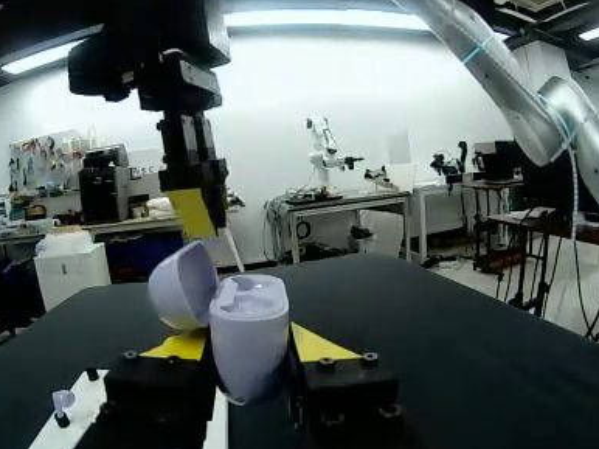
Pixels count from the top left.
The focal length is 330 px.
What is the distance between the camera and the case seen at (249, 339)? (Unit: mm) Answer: 92 millimeters.
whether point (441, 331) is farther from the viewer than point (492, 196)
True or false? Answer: False.
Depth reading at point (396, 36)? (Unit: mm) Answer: 3172 millimeters.
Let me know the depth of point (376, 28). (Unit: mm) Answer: 3126 millimeters.
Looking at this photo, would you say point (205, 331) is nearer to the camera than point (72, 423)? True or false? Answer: True.
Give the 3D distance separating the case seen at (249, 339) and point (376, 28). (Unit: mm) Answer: 3853 millimeters.
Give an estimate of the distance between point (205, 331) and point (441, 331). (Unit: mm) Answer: 323 millimeters.
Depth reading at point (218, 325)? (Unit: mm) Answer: 93 millimeters.
